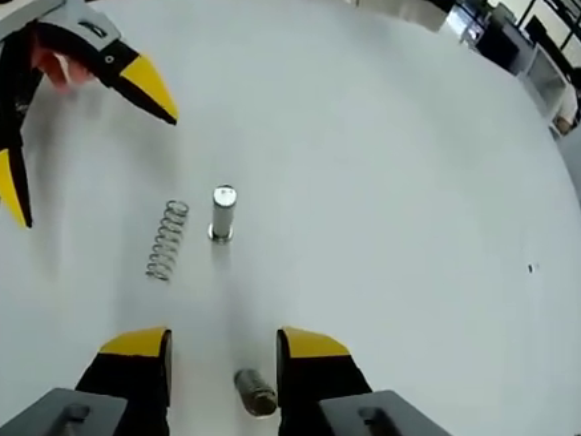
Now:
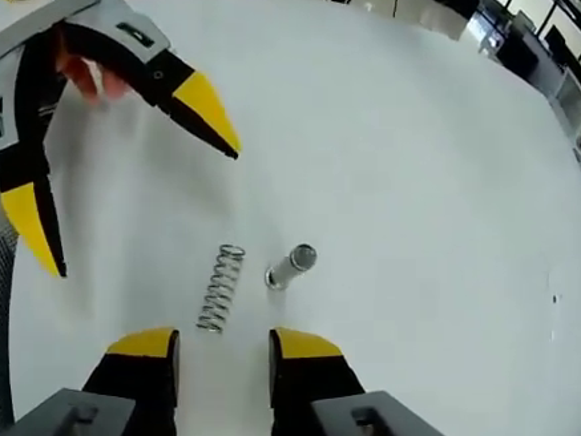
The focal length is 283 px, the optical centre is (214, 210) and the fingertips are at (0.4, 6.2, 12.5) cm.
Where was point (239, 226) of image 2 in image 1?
[186, 187]
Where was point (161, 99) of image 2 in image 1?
[114, 80]
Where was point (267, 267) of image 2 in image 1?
[210, 221]
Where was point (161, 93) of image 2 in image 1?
[112, 75]
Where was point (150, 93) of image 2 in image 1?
[106, 76]
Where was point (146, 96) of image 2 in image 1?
[103, 79]
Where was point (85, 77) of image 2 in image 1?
[57, 70]
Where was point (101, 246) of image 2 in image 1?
[68, 207]
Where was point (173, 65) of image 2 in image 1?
[122, 51]
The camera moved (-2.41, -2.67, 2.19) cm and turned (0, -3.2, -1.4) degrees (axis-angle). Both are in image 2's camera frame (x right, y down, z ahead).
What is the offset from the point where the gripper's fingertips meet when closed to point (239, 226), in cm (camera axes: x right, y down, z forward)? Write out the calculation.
In image 1: (186, 187)
Lens distortion: small
Corrected for the turn = (186, 187) rotated by (0, 3.2, 1.4) degrees = (202, 187)
Shift in y = 187 - 226 = -39 px
Pixels from centre = 187 - 210 = -23 px
Depth = (focal length · move down - pixels from centre · move ahead) / shift = (283 · (-2.67) - (-23) · 2.19) / (-39) = (-755.61 - (-50.37)) / (-39) = -705.24 / (-39) = 18.1 cm
Right of the camera = (x - centre x) · depth / focal length = (239 - 214) · 18.1 / 283 = 1.6 cm
Down from the camera = (y - centre y) · depth / focal length = (226 - 210) · 18.1 / 283 = 1.0 cm
Offset = (right, down, depth) - fingertips = (1.6, 1.0, 18.1) - (0.4, 6.2, 12.5) = (1.2, -5.2, 5.6) cm
Between the fingers? no
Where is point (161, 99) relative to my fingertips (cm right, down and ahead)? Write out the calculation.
In image 1: (114, 80)
Lens distortion: too large to triangulate
Depth ≈ 13.6 cm
Right of the camera ≈ -2.7 cm
Down from the camera ≈ -5.7 cm
Offset = (right, down, depth) - fingertips = (-2.7, -5.7, 13.6) - (0.4, 6.2, 12.5) = (-3.1, -11.9, 1.1) cm
Between the fingers? no
